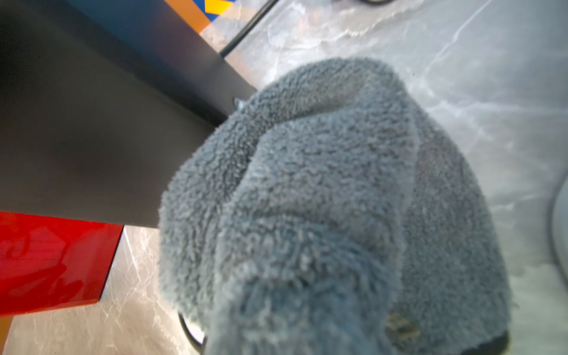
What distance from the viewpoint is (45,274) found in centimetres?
21.5

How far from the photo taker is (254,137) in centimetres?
6.3

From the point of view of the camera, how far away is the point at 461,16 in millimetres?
123

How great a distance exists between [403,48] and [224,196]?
0.507 feet

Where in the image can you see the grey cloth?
[322,214]

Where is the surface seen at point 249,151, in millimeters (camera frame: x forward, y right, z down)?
(62, -9, -7)

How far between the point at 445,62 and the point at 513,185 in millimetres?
74

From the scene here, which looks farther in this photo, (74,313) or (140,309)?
(74,313)

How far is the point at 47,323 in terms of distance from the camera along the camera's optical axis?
330mm

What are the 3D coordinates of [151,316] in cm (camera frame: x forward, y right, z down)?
(20.0, -12.7, 13.3)

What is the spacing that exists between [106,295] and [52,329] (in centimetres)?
16.7

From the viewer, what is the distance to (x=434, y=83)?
12.1 cm

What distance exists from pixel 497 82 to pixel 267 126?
0.13 metres

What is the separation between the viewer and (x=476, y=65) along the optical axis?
0.368 ft

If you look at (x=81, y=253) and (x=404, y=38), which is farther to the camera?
(x=81, y=253)

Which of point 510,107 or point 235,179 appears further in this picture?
point 510,107

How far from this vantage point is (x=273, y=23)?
0.726ft

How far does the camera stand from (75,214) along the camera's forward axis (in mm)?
117
